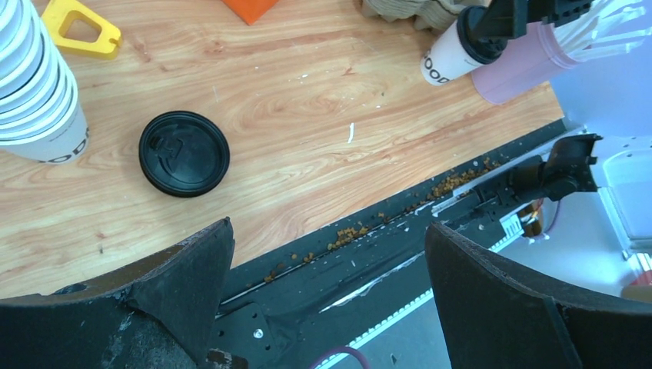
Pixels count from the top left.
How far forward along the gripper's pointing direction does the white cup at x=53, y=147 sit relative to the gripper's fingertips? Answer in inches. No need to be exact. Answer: 5 in forward.
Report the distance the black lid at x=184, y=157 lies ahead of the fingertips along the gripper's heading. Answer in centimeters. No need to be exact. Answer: 17 cm ahead.
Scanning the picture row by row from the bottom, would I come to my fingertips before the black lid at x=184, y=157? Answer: Yes.
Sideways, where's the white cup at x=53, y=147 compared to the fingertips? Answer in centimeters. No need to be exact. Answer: Best guess: 24 cm left.
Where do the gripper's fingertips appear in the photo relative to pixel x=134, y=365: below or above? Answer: The gripper's fingertips appear above pixel x=134, y=365 in the photo.
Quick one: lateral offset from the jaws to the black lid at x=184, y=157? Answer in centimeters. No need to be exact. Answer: 16 cm left.
